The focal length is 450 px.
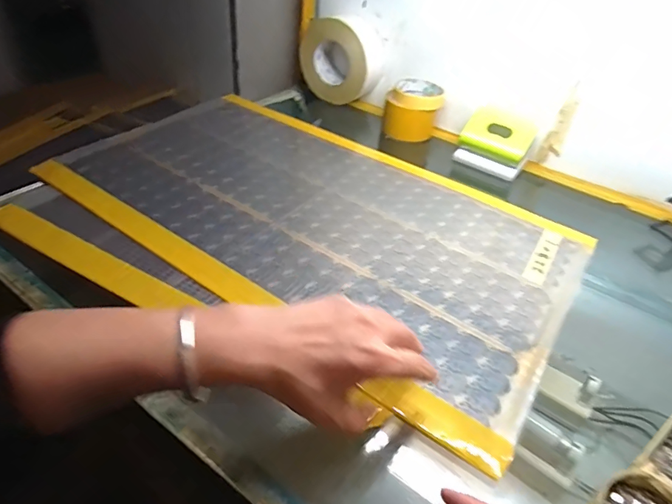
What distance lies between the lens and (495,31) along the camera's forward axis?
2.358 ft

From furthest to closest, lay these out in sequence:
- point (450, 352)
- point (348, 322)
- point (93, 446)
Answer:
point (93, 446) > point (450, 352) > point (348, 322)

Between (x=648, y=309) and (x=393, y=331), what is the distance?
2.073 ft

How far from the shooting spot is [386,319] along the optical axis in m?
0.318

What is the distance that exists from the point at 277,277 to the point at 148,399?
6.69 inches

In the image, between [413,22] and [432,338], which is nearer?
[432,338]

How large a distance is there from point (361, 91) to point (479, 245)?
42.0cm

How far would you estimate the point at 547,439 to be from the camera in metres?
0.472

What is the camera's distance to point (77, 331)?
9.86 inches

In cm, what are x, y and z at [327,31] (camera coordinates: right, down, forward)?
(-1.5, -38.6, 78.2)

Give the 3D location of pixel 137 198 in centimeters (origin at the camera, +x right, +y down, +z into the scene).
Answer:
(-24.7, -6.6, 55.4)

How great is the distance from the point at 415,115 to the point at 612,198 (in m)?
0.328

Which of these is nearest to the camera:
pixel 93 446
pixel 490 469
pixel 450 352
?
pixel 490 469

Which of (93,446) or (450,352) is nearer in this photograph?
(450,352)

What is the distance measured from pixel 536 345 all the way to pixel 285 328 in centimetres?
27.2

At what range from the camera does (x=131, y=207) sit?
53.8 cm

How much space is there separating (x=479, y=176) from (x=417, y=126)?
135mm

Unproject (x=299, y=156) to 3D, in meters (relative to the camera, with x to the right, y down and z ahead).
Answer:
(-0.055, -0.143, 0.667)

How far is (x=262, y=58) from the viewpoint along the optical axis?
1.090 metres

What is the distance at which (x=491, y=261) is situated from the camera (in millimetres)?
517

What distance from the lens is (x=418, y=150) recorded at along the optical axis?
79.0 cm

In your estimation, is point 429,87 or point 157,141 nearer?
point 157,141

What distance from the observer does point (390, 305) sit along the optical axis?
17.56 inches
